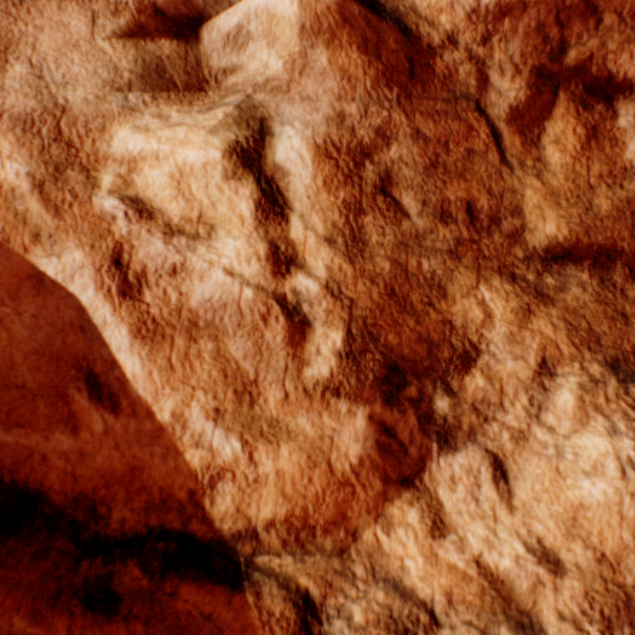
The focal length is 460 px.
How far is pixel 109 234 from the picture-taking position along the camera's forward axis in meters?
3.99

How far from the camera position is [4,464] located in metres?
3.99

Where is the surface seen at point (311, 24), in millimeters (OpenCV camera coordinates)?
(-51, -2692, 3935)

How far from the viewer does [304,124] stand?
409 cm

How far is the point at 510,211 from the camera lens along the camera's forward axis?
4480 millimetres

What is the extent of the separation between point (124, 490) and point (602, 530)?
4.23 metres

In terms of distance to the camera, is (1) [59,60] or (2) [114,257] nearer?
(2) [114,257]

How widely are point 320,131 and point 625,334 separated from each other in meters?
3.75

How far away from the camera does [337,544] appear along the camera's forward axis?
4.20 meters

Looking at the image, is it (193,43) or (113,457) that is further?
(193,43)

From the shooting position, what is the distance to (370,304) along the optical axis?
4.11m

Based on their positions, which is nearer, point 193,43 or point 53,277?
point 53,277

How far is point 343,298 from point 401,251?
28.9 inches

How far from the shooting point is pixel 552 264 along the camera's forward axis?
4.58 meters

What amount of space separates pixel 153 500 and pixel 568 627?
379 cm

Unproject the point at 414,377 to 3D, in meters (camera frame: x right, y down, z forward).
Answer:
(0.91, 0.53, 4.28)

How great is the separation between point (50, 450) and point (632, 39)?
21.8ft

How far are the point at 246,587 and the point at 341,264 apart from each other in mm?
2757

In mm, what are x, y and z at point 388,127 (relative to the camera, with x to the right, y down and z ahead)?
(677, -1806, 4124)

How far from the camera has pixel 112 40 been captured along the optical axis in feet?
14.5

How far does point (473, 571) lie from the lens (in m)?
4.28
